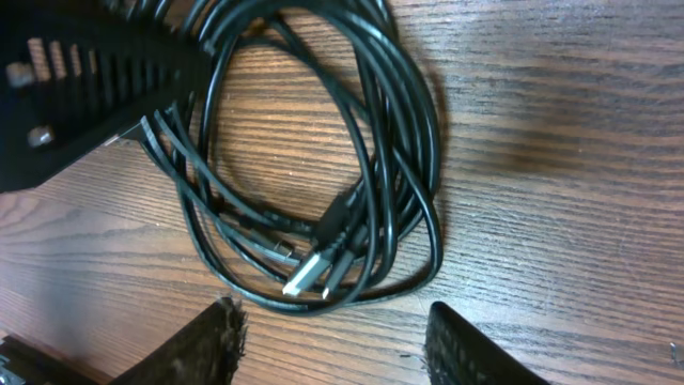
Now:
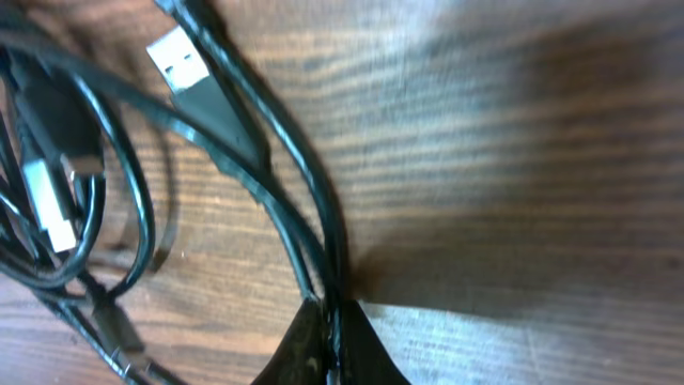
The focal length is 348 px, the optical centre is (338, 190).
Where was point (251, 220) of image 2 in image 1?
[523, 200]
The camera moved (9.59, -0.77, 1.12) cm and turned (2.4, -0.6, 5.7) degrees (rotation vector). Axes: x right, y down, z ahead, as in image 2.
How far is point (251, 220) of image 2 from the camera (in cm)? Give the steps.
Same point in image 1: (523, 200)
Lens distortion: small
Corrected for the turn = (523, 200) rotated by (-2.4, 0.6, -5.7) degrees = (529, 196)
Shift in x = 529 - 251 = 278 px
Pixels from centre = 529 - 338 = 191 px
Depth = (focal length × move right - pixels from centre × move ahead) / shift = (348 × 9.59 - 191 × 1.12) / 278 = (3337.32 - 213.92) / 278 = 3123.4 / 278 = 11.2 cm
